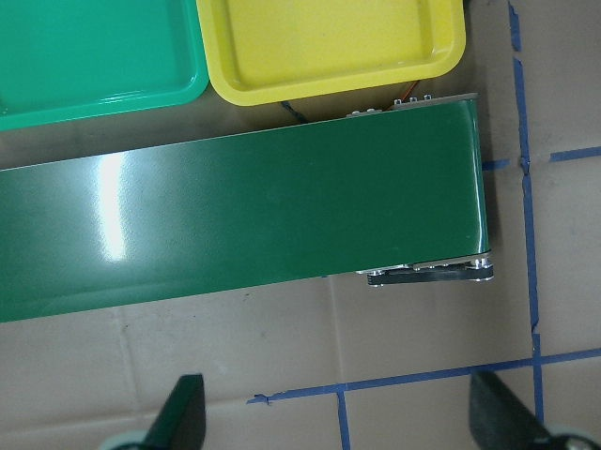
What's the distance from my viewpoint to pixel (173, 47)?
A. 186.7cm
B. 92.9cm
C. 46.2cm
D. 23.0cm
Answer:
C. 46.2cm
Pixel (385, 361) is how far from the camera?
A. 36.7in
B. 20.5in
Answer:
B. 20.5in
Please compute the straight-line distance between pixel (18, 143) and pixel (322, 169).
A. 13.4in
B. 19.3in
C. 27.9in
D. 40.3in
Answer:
A. 13.4in
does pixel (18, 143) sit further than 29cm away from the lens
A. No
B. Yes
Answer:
B. Yes
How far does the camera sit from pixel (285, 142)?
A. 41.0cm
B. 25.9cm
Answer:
A. 41.0cm
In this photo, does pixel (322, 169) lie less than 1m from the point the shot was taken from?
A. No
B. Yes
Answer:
B. Yes
